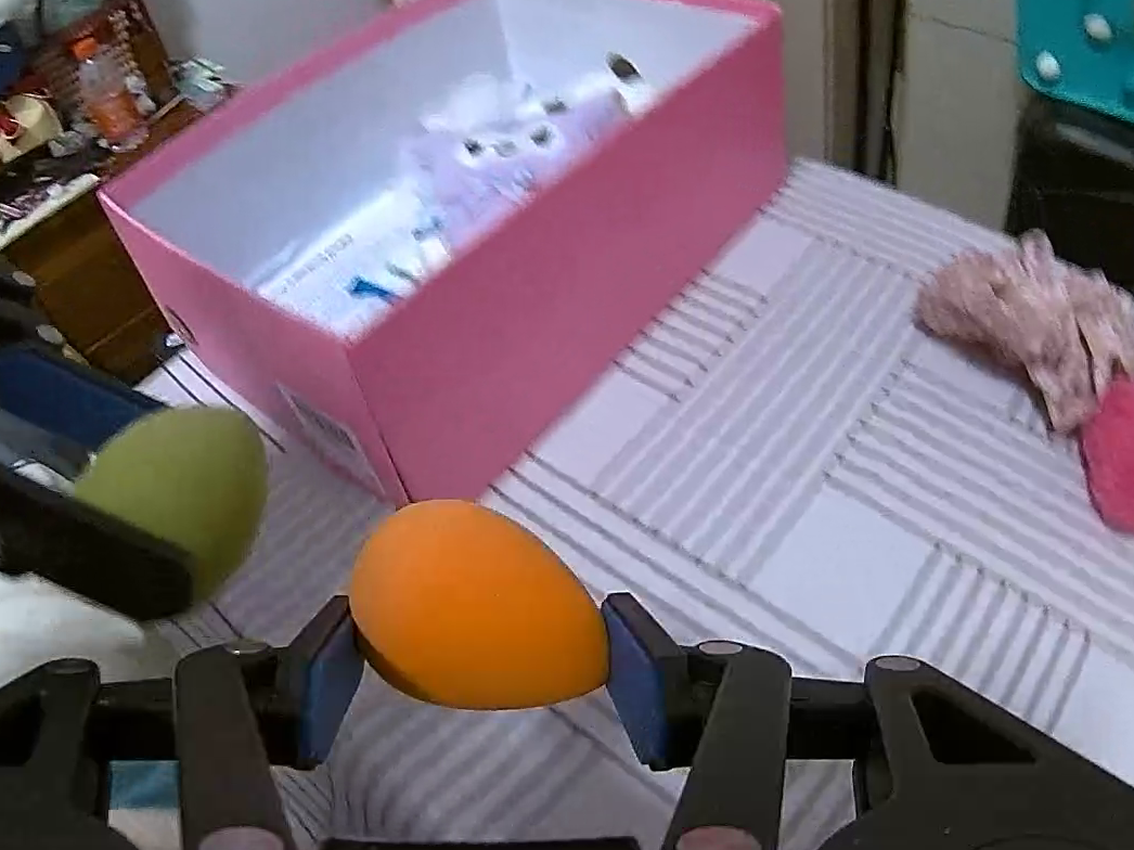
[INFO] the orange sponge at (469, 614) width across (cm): 4
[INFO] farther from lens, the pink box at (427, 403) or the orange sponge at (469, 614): pink box
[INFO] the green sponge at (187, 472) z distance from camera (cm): 15
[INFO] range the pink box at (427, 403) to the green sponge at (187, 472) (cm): 12
